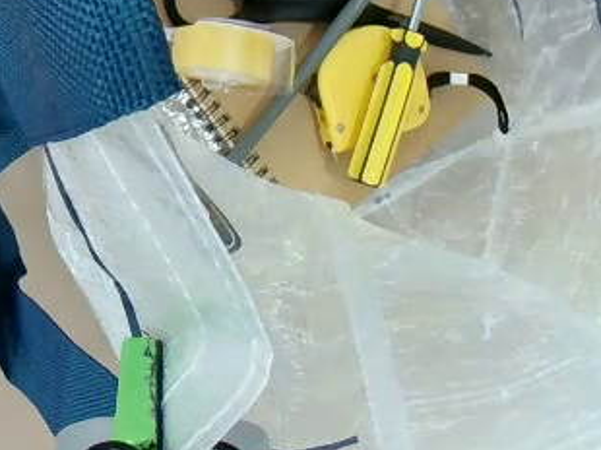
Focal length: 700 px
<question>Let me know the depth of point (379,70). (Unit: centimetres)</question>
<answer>36.5cm</answer>
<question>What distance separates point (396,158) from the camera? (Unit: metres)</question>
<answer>0.400m</answer>
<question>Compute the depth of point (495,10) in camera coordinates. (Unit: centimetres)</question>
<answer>39.0cm</answer>
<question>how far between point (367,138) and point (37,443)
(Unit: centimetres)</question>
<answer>25.2cm</answer>
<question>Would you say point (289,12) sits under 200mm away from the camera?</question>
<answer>Nope</answer>
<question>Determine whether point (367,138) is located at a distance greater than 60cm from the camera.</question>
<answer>Nope</answer>
